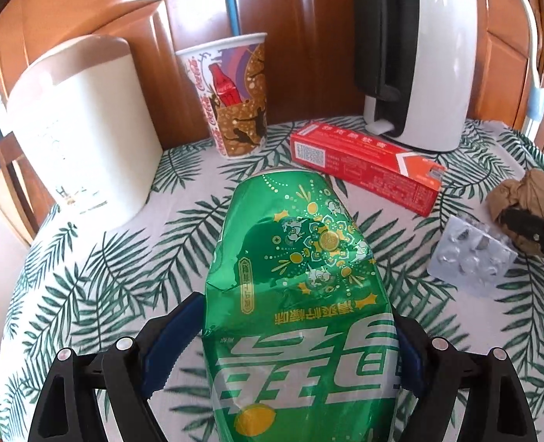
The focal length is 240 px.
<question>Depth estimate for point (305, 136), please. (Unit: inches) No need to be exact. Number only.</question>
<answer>8</answer>
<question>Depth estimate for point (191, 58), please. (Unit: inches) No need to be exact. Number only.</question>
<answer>7</answer>
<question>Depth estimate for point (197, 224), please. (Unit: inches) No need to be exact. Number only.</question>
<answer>8</answer>
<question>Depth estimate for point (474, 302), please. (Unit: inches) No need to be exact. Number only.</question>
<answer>4</answer>
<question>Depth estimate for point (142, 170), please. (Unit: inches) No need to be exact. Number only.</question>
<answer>9</answer>
